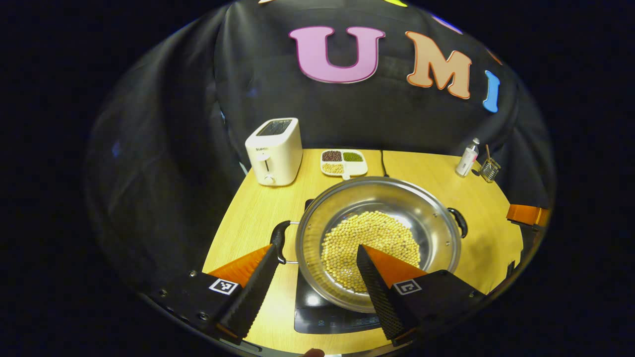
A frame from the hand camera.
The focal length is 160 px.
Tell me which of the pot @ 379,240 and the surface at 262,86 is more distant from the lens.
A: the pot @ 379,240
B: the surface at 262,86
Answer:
B
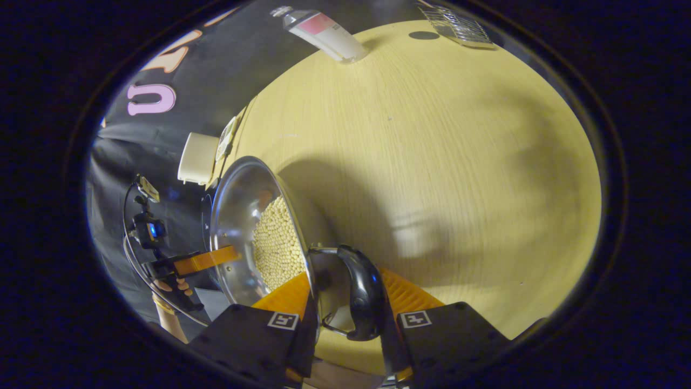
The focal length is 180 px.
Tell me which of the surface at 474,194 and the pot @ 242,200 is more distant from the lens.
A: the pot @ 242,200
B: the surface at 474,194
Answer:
A
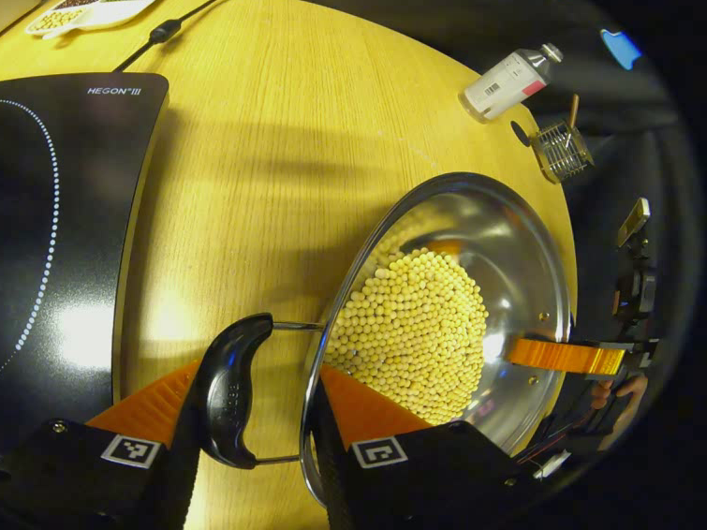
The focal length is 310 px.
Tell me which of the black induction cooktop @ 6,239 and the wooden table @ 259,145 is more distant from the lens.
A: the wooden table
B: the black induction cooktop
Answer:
A
